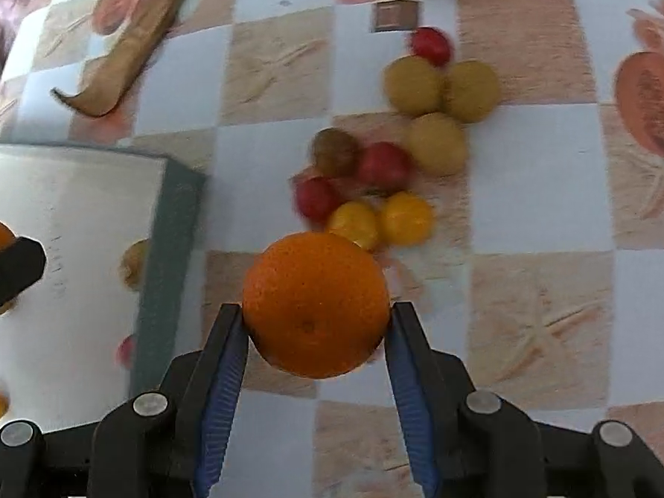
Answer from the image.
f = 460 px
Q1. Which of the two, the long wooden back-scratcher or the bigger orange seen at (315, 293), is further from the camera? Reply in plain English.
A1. The long wooden back-scratcher is the more distant one.

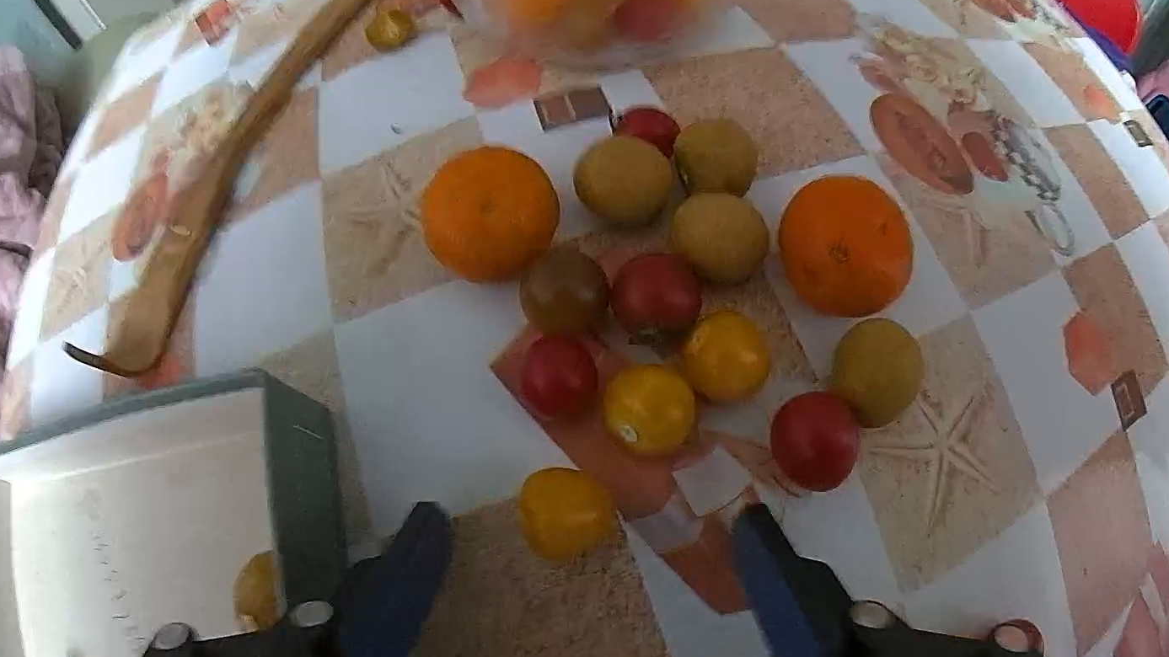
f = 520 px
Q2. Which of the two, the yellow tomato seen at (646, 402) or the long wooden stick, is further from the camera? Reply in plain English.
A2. The long wooden stick is the more distant one.

